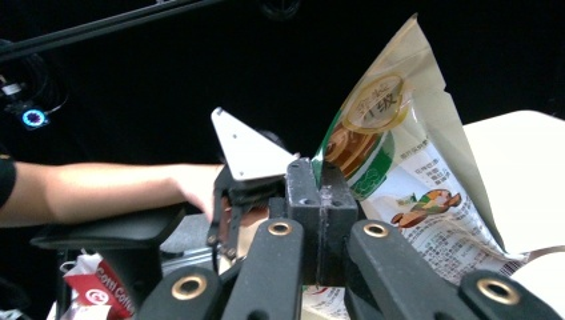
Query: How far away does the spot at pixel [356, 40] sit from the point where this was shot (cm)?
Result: Roughly 99.9 centimeters
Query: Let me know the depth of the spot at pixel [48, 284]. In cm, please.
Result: Roughly 109.8 centimeters
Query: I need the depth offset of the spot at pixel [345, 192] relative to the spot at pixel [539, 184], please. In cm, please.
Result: Roughly -29.9 centimeters
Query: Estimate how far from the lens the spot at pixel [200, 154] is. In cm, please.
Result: Roughly 116.2 centimeters
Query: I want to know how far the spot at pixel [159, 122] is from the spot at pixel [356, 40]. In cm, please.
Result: Roughly 77.8 centimeters
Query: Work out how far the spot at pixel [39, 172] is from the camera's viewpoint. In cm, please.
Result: Roughly 40.8 centimeters
